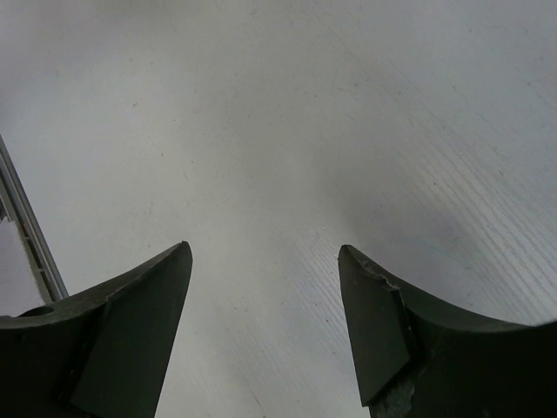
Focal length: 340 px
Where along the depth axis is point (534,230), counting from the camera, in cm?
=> 20.0 cm.
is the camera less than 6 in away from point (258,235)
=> No.
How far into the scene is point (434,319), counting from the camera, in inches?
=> 2.8 in.
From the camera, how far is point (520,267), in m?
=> 0.203 m.
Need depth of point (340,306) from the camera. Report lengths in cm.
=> 24.9 cm.
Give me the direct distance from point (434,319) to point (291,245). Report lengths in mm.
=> 197 mm.
